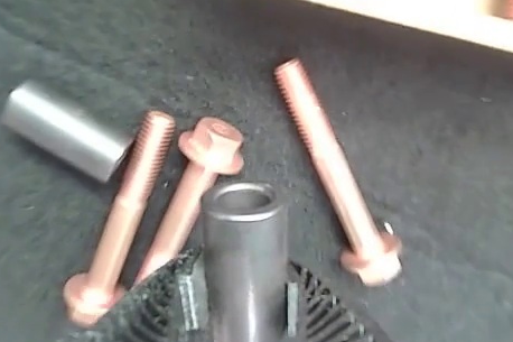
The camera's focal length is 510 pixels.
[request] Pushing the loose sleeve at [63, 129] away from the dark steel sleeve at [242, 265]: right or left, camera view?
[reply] left
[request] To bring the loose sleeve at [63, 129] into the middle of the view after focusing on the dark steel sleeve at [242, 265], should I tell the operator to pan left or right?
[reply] left
